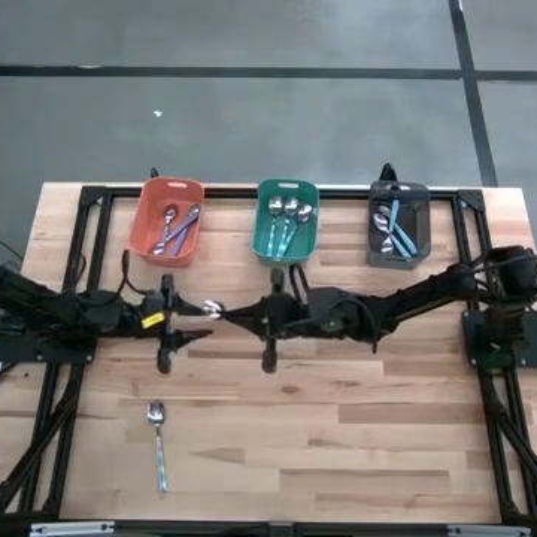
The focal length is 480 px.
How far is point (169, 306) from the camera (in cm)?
90.5
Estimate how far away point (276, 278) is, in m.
0.845
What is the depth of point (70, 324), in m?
0.843
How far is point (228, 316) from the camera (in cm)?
85.2
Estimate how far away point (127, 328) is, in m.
0.860
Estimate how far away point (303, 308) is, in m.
0.821
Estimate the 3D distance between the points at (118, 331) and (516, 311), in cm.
69.3
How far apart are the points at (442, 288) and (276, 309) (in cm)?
25.7
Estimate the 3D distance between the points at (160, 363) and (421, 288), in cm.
45.7
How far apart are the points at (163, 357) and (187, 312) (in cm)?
10.8
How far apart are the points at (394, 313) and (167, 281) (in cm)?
41.8
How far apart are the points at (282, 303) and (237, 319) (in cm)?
11.3
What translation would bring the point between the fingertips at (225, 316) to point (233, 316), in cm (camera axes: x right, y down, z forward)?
1.4, -0.1, -1.0
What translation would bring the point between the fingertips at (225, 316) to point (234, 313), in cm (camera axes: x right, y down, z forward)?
1.7, -0.6, -0.8
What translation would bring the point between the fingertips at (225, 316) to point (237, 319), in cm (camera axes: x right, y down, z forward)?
2.3, 0.4, -1.4
